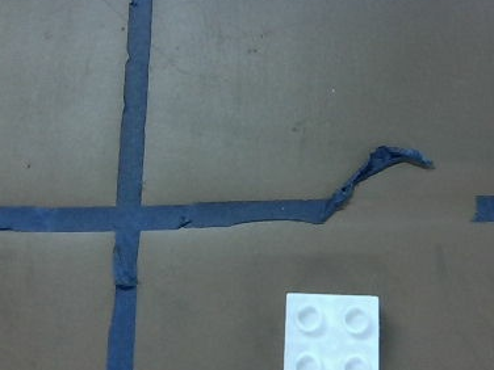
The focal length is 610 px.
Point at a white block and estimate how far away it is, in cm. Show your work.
Position in the image: (331, 332)
Edges: (286, 342), (379, 345)
Apparent size = sqrt((379 - 286)^2 + (345 - 342)^2) = 93 px
Physical size ≈ 3.1 cm
Depth = focal length * physical size / apparent size = 610 * 3.1 / 93 = 20.3 cm
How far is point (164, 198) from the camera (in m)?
0.241
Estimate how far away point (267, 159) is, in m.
0.243
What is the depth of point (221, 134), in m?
0.247
